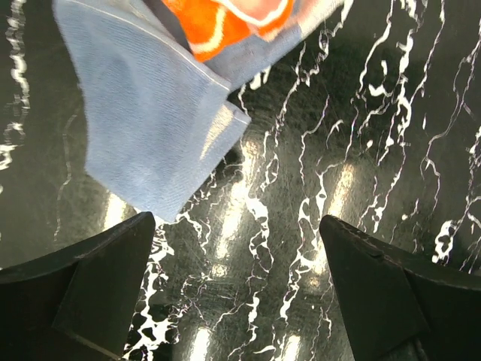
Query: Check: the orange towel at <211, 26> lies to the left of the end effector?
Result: yes
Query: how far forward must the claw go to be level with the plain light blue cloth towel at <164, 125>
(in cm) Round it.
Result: 8 centimeters
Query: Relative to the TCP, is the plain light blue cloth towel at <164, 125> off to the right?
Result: no
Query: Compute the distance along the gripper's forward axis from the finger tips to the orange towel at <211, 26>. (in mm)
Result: 108 millimeters
